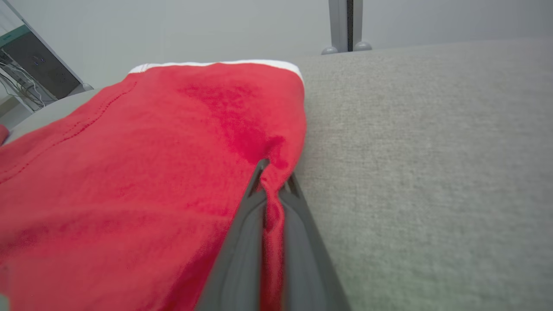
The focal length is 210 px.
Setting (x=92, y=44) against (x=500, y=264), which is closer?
(x=500, y=264)

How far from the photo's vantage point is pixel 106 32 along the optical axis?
60.9 cm

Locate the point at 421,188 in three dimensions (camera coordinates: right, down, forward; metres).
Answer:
(0.066, 0.016, 0.095)

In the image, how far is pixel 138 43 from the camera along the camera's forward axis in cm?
61.1

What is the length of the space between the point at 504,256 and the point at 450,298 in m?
0.026

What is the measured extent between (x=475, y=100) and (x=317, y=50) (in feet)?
1.373

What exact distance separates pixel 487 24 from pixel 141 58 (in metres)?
0.860

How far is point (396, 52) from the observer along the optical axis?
0.631 feet

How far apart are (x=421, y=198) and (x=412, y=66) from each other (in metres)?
0.126

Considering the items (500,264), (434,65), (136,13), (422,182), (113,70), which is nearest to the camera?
(500,264)

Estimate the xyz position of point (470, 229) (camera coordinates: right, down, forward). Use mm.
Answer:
(76, 30, 79)

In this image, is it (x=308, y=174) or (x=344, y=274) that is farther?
(x=308, y=174)

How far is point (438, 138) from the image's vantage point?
111mm

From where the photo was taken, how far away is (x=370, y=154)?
114 millimetres

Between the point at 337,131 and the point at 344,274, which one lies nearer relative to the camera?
the point at 344,274

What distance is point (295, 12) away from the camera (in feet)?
1.450

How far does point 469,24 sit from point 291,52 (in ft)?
1.146

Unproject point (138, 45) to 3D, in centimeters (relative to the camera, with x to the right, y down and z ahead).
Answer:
(-40.7, -31.9, 61.3)

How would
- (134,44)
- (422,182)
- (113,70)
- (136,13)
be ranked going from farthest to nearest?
(113,70)
(134,44)
(136,13)
(422,182)

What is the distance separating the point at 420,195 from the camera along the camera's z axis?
93 mm

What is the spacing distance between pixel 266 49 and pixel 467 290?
548 mm

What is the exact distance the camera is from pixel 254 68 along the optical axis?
12.9 centimetres

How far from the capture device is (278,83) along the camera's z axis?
0.398 ft
